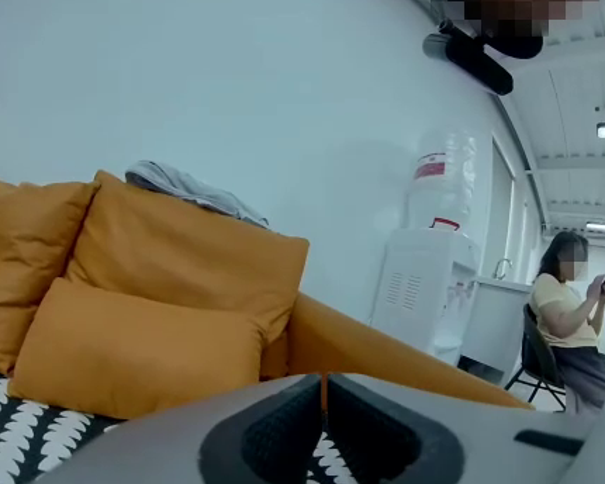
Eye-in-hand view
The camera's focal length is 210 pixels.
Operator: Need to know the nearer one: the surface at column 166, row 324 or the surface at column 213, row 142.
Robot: In the comparison between the surface at column 166, row 324 and the surface at column 213, row 142, the closer to the camera is the surface at column 166, row 324.
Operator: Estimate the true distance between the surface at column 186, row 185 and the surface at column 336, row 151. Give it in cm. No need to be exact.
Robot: The direct distance between the surface at column 186, row 185 and the surface at column 336, row 151 works out to 52 cm.
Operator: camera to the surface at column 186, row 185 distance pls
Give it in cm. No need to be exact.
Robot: From the lens, the surface at column 186, row 185 is about 45 cm away.
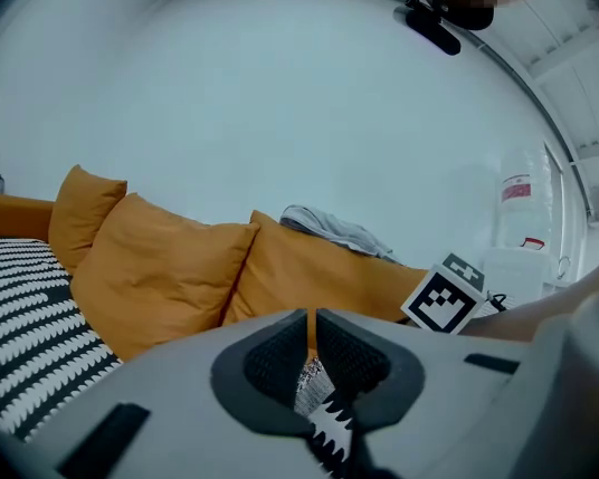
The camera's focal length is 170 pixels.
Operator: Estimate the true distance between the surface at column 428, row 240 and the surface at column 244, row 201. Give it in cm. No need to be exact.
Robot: The direct distance between the surface at column 428, row 240 and the surface at column 244, row 201 works out to 66 cm.
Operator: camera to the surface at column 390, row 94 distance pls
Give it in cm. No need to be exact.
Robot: From the lens, the surface at column 390, row 94 is about 51 cm away.
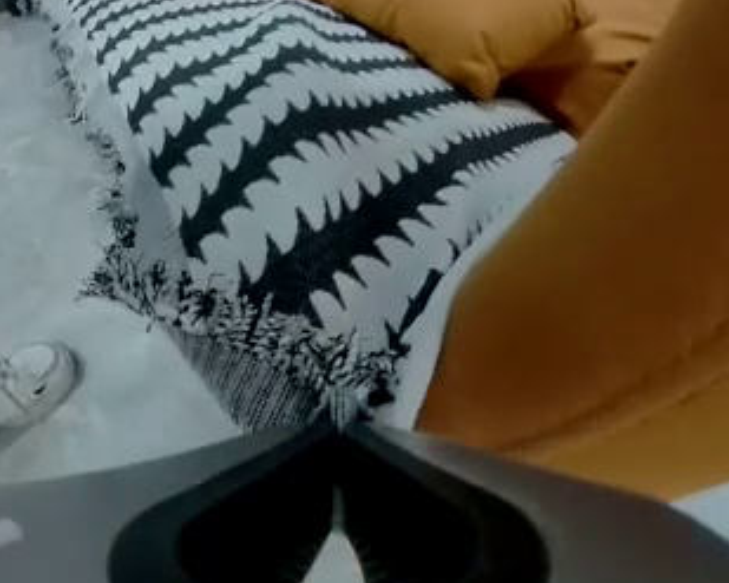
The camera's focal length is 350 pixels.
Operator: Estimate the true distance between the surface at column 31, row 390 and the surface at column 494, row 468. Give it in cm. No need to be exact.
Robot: The direct distance between the surface at column 31, row 390 and the surface at column 494, row 468 works out to 53 cm.
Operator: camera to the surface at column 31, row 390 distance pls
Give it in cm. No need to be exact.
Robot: From the lens, the surface at column 31, row 390 is about 34 cm away.
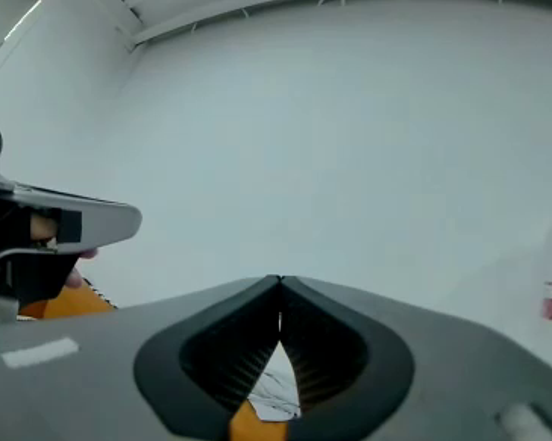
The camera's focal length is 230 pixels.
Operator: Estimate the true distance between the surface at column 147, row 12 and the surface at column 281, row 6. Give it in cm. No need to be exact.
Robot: The direct distance between the surface at column 147, row 12 and the surface at column 281, row 6 works out to 138 cm.
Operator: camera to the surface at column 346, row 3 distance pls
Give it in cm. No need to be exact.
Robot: From the lens, the surface at column 346, row 3 is about 95 cm away.
